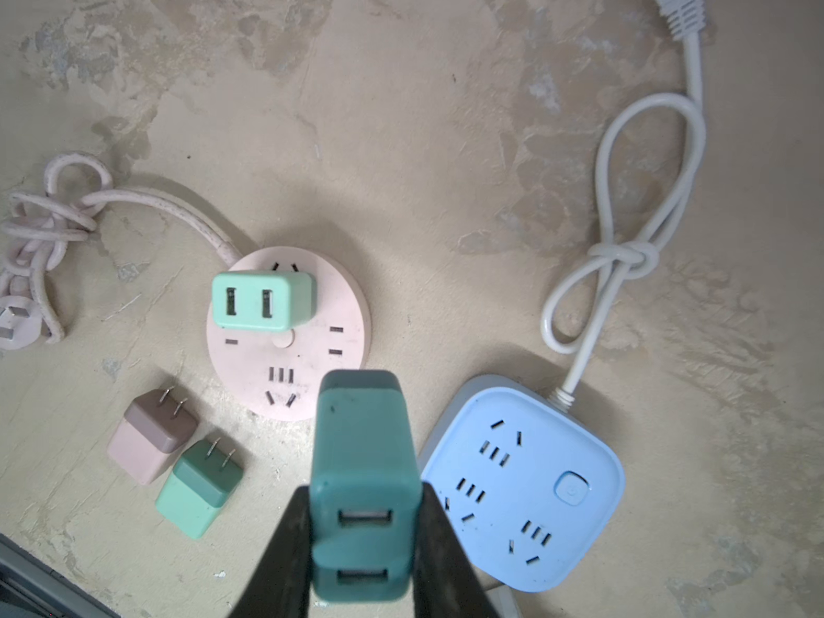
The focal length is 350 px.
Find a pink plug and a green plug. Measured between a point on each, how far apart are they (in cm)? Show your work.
Pink plug: at (156, 428), depth ~ 23.5 cm
Green plug: at (205, 476), depth ~ 23.5 cm
Offset across the image ~ 4.4 cm
Depth offset = 23.5 - 23.5 = 0.0 cm
Distance = sqrt(offset across the image**2 + depth offset**2) = sqrt(4.4**2 + 0.0**2) = 4.4 cm
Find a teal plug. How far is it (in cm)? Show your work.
Position in the image: (365, 489)
Opposite edges: (310, 486), (421, 486)
Size in the image = 421 - 310 = 111 px
Actual size ~ 2.5 cm
Distance = focal length * actual size / size in the image = 350 * 2.5 / 111 = 7.9 cm
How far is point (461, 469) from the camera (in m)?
0.203
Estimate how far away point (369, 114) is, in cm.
22.3
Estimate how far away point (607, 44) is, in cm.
20.0
